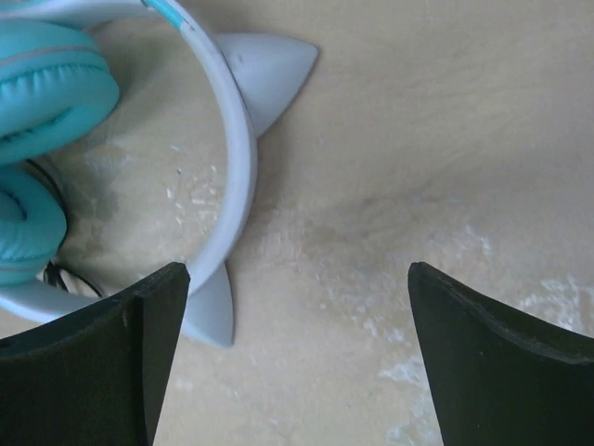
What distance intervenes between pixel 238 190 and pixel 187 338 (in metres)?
0.104

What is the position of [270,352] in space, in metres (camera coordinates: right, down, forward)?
(-0.015, 0.075, 0.231)

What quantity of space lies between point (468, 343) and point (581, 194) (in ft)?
0.456

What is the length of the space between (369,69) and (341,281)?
0.361 ft

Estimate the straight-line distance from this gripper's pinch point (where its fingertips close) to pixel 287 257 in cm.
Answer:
7.3

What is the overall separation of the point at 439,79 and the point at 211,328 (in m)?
0.176

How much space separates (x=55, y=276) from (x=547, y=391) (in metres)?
0.268

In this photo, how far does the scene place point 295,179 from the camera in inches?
8.50

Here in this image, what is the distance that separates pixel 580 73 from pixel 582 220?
0.224 ft

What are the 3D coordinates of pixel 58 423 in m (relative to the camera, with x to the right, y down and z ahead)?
(-0.043, 0.036, 0.071)

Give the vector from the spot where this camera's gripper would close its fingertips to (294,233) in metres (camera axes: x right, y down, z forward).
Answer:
(-0.001, -0.012, 0.070)

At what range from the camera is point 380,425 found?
8.80 inches

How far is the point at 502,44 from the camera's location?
188 millimetres

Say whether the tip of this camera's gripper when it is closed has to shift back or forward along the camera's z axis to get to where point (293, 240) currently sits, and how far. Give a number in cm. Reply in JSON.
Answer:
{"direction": "forward", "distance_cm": 7.1}

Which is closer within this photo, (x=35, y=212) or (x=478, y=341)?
(x=478, y=341)

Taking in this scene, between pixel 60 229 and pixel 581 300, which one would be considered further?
pixel 60 229

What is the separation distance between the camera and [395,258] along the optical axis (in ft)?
0.691

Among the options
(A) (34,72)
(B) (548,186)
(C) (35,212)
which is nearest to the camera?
(A) (34,72)

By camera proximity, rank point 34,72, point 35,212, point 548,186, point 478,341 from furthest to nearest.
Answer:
point 35,212
point 548,186
point 34,72
point 478,341

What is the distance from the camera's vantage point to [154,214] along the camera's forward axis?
234 millimetres

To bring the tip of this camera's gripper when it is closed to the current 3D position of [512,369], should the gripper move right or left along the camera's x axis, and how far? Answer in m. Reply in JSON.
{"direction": "right", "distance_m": 0.041}

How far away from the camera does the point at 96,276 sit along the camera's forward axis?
0.812 ft

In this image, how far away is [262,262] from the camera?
0.739 ft

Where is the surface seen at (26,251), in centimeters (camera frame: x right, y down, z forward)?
(-13.4, 1.4, 19.9)

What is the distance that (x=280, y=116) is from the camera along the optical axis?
8.40 inches

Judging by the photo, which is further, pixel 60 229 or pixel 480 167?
pixel 60 229

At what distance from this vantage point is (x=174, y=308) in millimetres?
134
